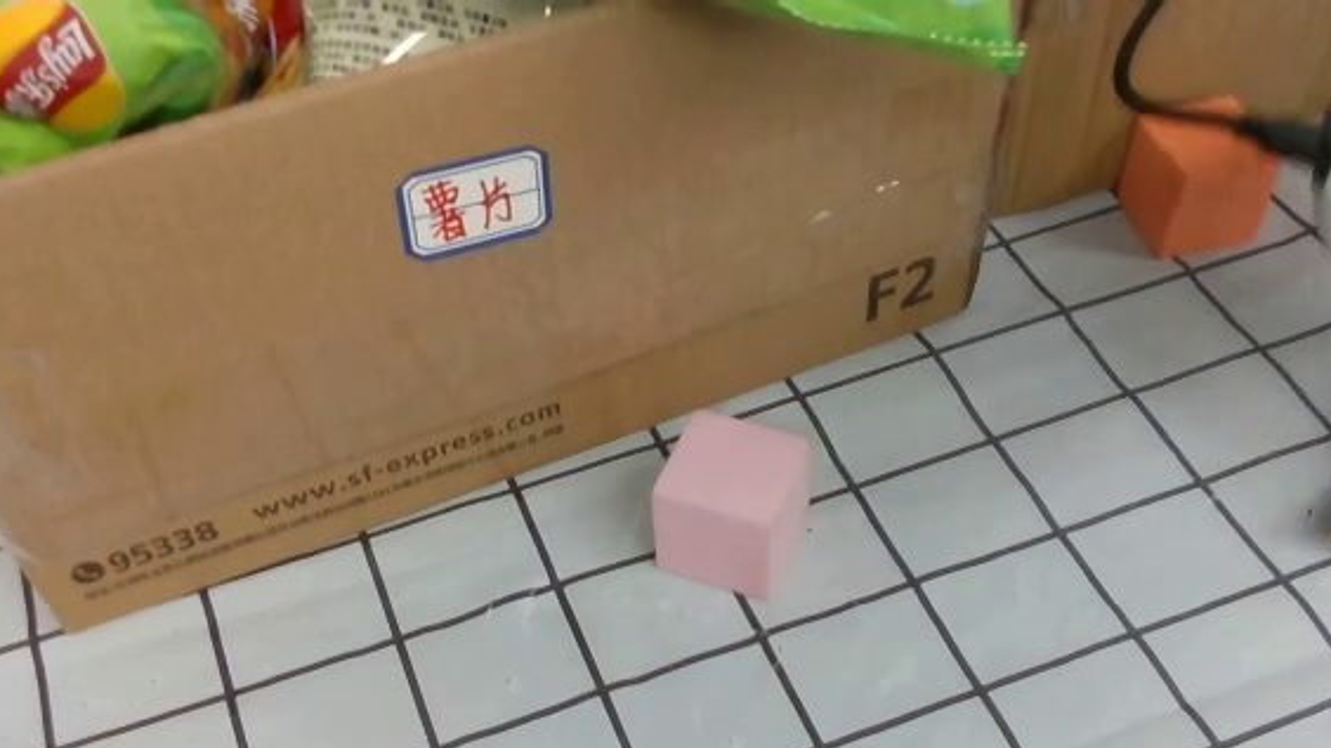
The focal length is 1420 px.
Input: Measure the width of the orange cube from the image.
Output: ~51 mm.
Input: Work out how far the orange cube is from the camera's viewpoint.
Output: ~474 mm.
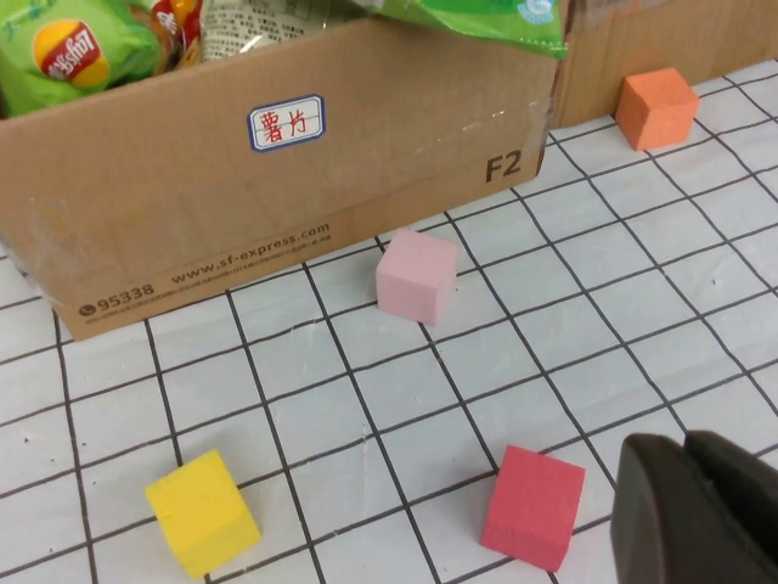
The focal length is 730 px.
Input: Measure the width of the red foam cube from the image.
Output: ~36 mm.
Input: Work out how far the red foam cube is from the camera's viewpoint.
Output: ~319 mm.
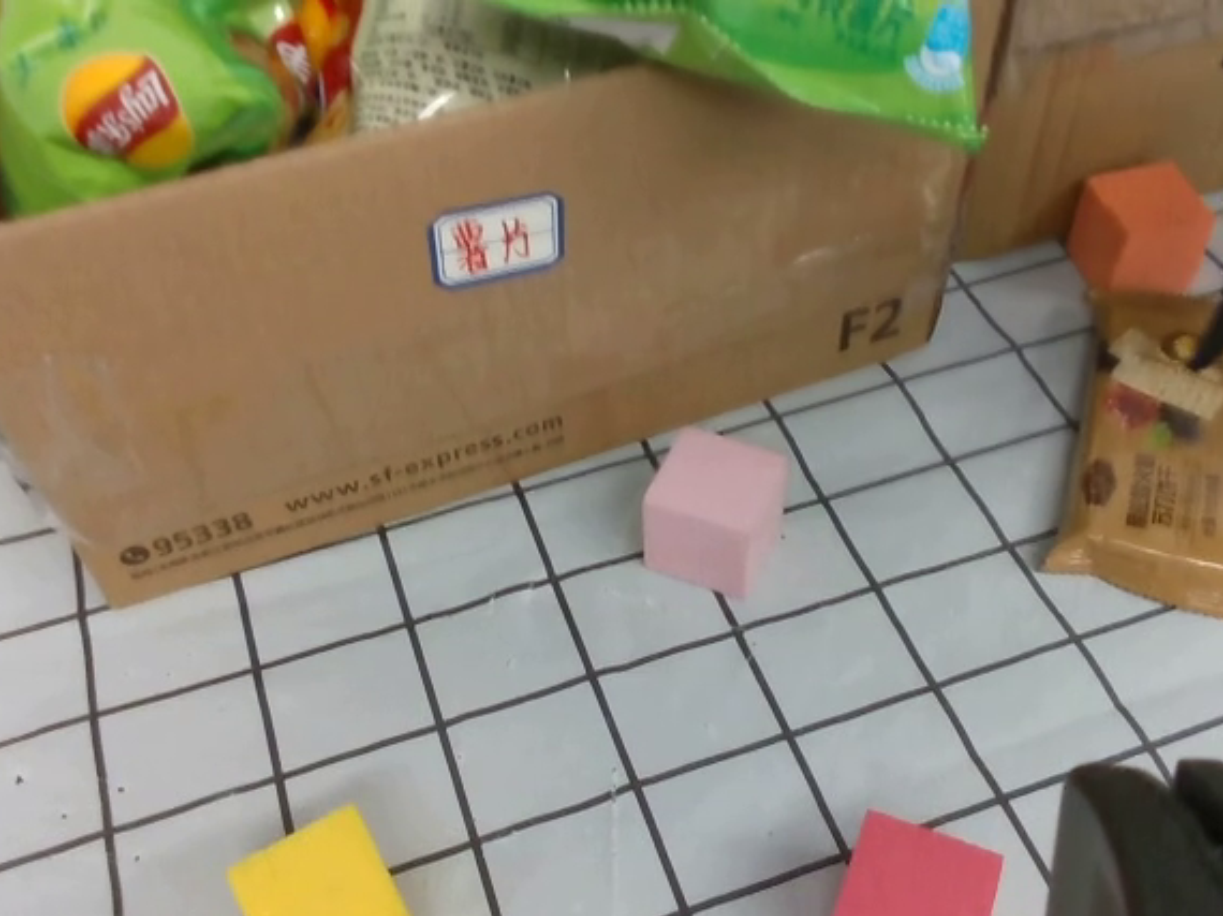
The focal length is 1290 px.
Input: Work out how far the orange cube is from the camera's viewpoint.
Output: ~482 mm.
